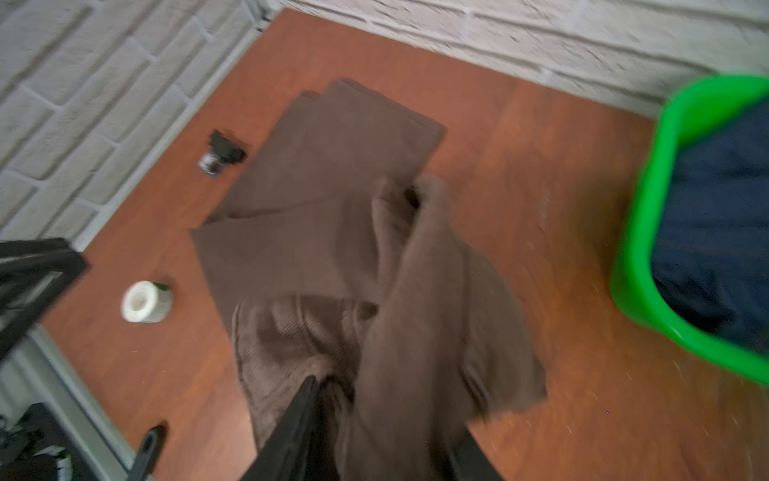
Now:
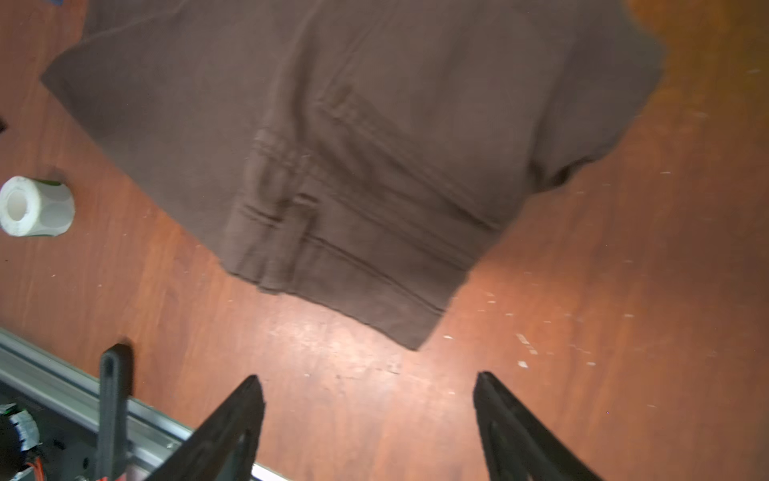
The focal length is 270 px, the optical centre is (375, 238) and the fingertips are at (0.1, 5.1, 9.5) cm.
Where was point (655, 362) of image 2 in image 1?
out of view
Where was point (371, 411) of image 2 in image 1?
out of view
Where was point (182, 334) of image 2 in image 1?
[207, 433]
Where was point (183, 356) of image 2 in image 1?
[201, 453]
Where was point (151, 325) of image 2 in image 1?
[188, 417]
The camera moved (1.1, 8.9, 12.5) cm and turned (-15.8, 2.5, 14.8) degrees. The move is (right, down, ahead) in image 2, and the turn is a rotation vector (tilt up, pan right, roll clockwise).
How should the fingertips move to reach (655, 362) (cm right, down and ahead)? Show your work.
In image 1: out of view, so can't triangulate
Depth by eye ≈ 18.9 cm
Right of the camera ≈ 19.7 cm
Down from the camera ≈ 8.1 cm
Offset = (right, down, depth) - fingertips = (19.7, 8.1, 18.9) - (0.1, 5.1, 9.5) = (19.6, 3.0, 9.4) cm
Between the fingers? no
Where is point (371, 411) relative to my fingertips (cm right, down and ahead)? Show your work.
In image 1: out of view, so can't triangulate
Depth by eye ≈ 22.1 cm
Right of the camera ≈ -0.3 cm
Down from the camera ≈ 13.3 cm
Offset = (right, down, depth) - fingertips = (-0.3, 13.3, 22.1) - (0.1, 5.1, 9.5) = (-0.4, 8.2, 12.6) cm
Between the fingers? no
